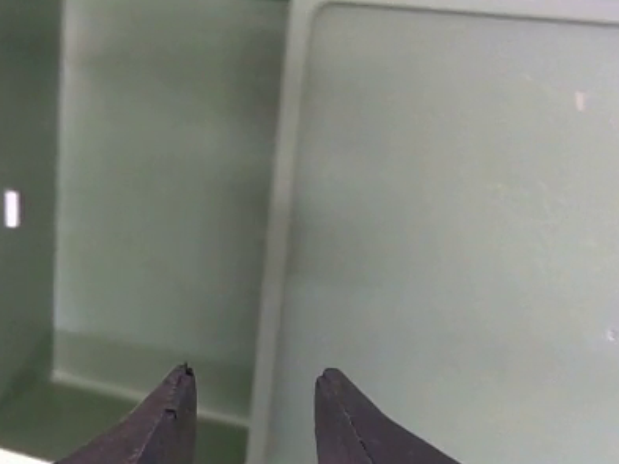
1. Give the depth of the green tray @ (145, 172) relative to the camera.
roughly 26.2 cm
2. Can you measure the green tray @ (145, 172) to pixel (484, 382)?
roughly 16.0 cm
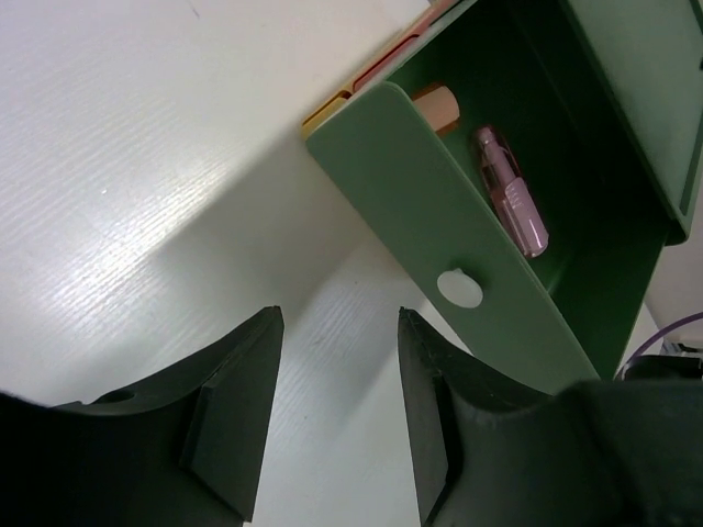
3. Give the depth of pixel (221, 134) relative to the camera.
roughly 32.2 cm
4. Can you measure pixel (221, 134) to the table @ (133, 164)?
roughly 6.8 cm
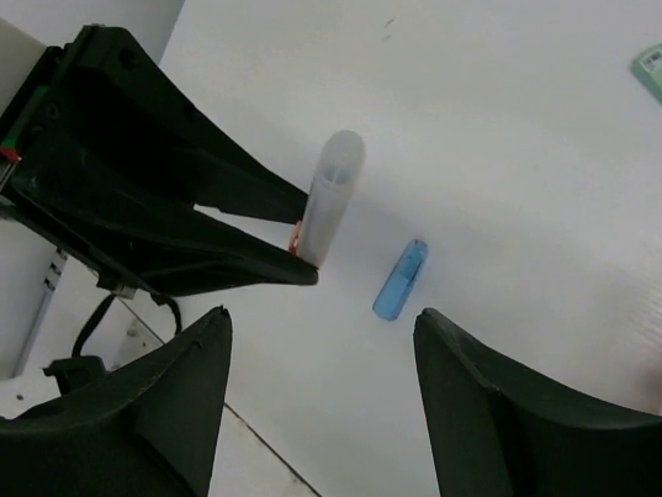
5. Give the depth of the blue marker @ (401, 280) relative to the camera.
roughly 47.7 cm
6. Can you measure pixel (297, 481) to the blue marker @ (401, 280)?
roughly 25.1 cm
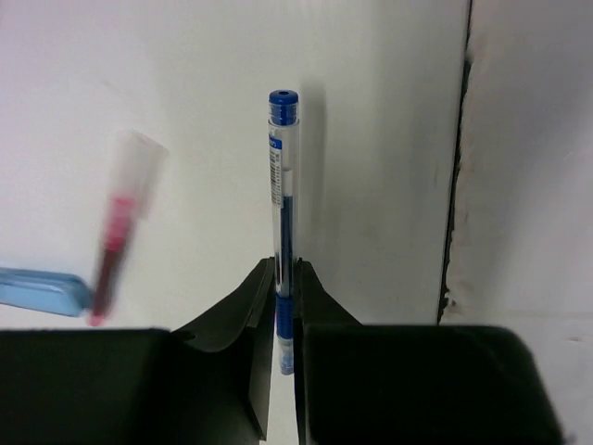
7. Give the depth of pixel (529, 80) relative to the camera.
roughly 10.9 cm
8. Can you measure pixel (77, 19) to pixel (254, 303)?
roughly 12.1 cm
